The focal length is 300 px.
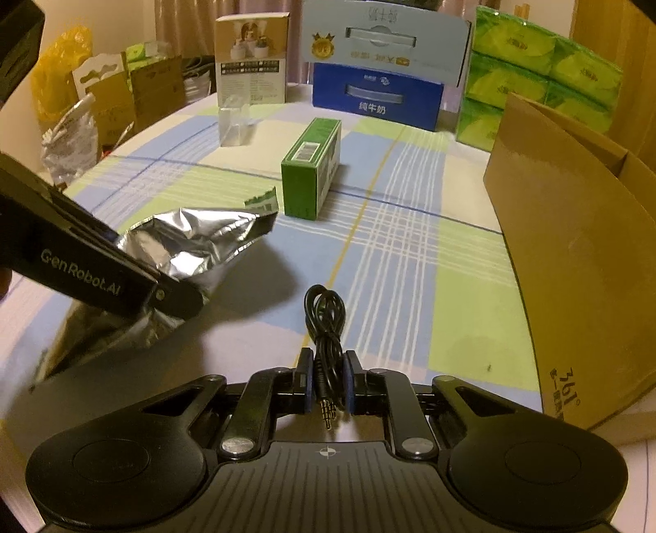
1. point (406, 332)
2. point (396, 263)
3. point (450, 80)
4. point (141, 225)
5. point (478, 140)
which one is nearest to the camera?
point (141, 225)

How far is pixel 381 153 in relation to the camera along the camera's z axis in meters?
0.371

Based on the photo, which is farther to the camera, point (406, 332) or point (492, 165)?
point (492, 165)

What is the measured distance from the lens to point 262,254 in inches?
9.13

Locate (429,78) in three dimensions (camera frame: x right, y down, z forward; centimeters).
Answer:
(16.3, -32.7, 39.1)

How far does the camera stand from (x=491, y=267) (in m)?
0.240

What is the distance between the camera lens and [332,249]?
24.2 cm

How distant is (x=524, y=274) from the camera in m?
0.216

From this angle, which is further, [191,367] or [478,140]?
[478,140]

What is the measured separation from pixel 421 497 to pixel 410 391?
4.0cm

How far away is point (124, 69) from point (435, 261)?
1.611 metres

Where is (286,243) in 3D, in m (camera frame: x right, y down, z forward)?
(-0.032, -0.032, 0.242)

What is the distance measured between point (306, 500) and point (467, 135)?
0.523 m

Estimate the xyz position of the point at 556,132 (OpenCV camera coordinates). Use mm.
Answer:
(174, -115, 162)

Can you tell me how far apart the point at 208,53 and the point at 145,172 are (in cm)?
151.9

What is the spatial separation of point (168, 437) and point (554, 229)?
0.785ft

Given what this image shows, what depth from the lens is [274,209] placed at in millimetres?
171

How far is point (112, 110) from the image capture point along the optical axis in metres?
0.809

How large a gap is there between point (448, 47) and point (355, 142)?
0.751ft

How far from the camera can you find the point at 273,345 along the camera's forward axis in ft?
0.588

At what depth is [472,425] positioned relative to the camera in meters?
0.060

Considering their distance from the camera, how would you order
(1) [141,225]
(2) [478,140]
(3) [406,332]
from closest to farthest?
(1) [141,225] < (3) [406,332] < (2) [478,140]

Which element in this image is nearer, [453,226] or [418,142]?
[453,226]
